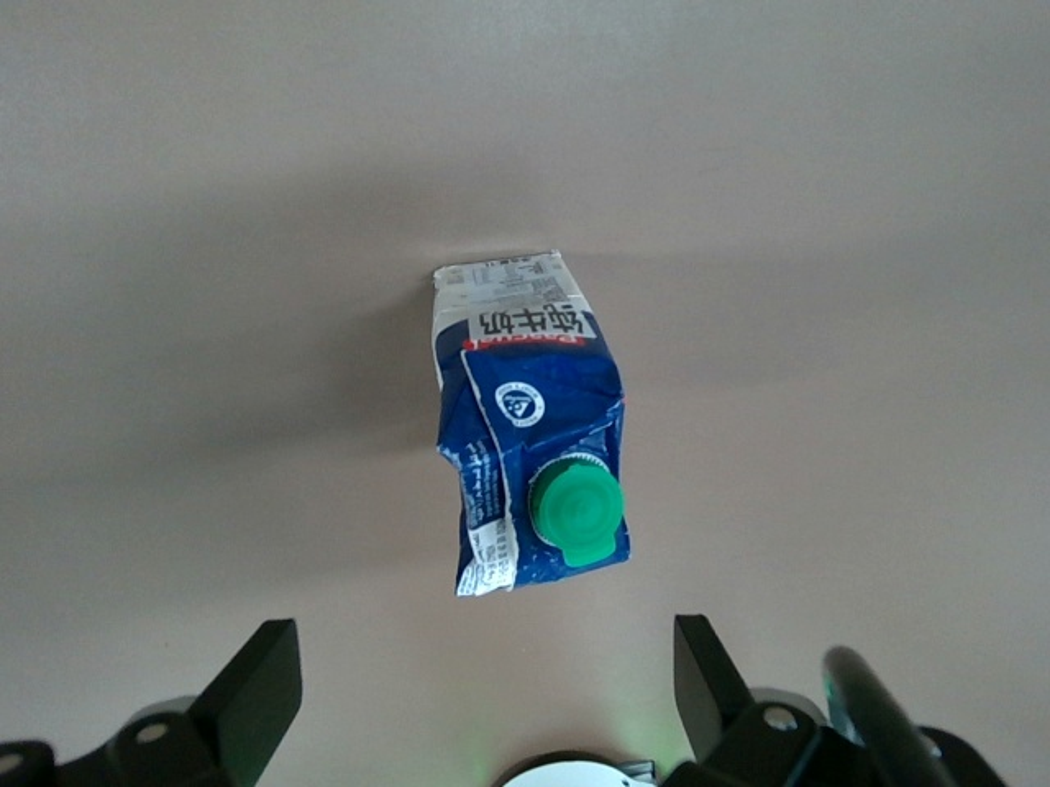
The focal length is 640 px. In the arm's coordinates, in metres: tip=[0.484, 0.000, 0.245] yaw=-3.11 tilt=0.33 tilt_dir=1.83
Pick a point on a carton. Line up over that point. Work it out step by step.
Carton: at (525, 427)
Where the gripper would land: (481, 511)
Error right in the image ≈ 0.016 m
Error up in the image ≈ 0.024 m
Image right, in the arm's axes = (cos(yaw), sin(yaw)) = (cos(-3.11), sin(-3.11)) = (-1.000, -0.032)
Image up, in the arm's axes = (-sin(yaw), cos(yaw)) = (0.032, -1.000)
Move = error right × image right + error up × image up = 0.016 × (-1.000, -0.032) + 0.024 × (0.032, -1.000) = (-0.015, -0.025) m
Goal = tip + move = (0.484, 0.000) + (-0.015, -0.025) = (0.469, -0.025) m
Length of the move = √((-0.015)² + (-0.025)²) = 0.029 m
Lined up before the move (within 0.02 m)? 0.029 ≥ 0.02, so no
